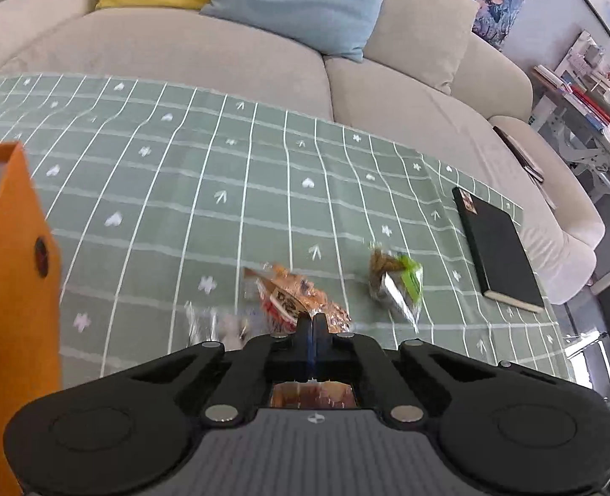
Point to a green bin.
No green bin visible
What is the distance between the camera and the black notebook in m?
0.401
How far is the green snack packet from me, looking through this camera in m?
0.252
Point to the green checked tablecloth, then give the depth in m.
(187, 175), 0.300 metres
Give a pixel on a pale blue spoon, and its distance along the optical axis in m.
Pale blue spoon not visible
